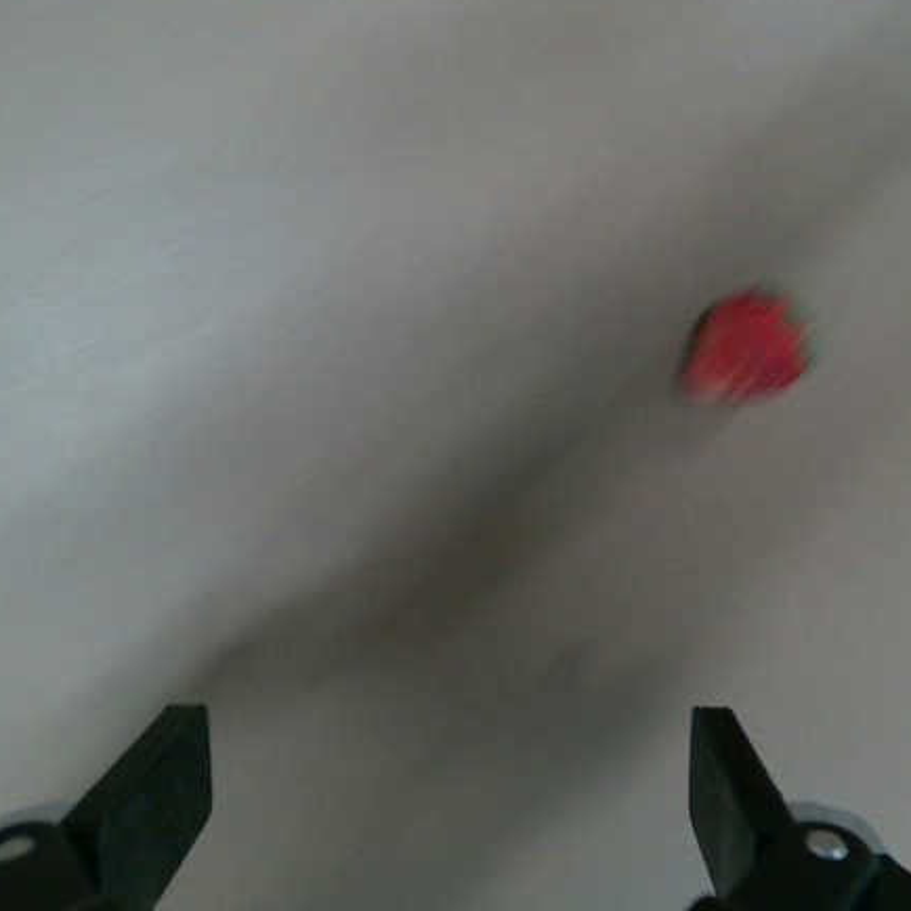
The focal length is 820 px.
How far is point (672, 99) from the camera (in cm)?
23.3
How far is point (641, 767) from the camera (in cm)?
23.8
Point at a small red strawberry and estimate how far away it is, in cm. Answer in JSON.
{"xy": [746, 353], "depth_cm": 22.7}
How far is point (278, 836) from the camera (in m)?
0.211
